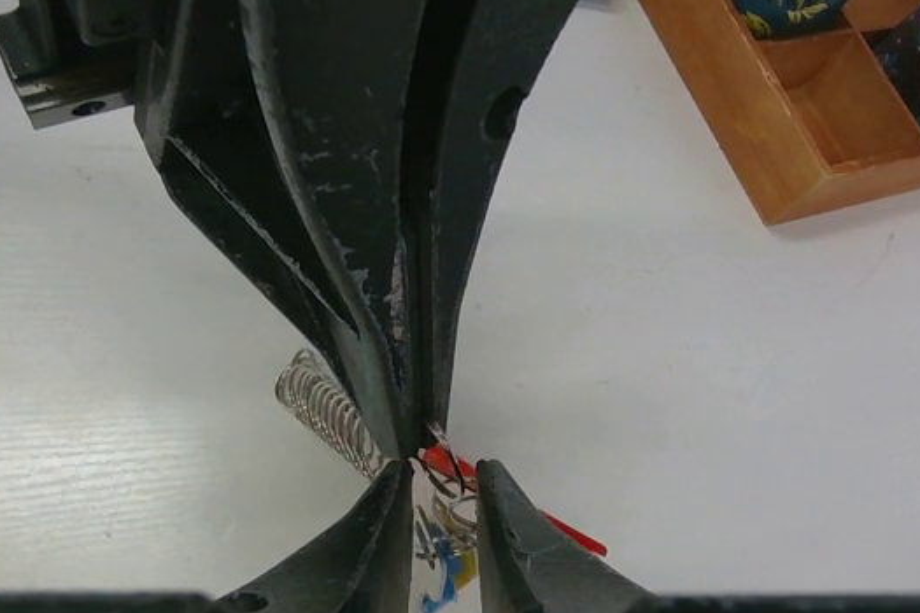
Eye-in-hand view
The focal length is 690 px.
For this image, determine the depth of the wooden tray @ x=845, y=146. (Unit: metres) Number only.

0.421

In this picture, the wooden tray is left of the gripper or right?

right

